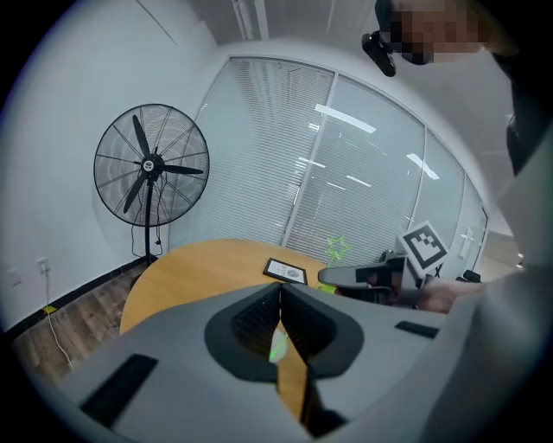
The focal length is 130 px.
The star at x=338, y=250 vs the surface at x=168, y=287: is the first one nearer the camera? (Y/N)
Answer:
N
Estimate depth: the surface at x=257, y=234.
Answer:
About 101.4 cm
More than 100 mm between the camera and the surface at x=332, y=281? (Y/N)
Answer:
Y
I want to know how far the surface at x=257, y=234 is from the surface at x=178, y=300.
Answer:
About 76.7 cm
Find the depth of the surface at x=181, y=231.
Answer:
About 104.6 cm
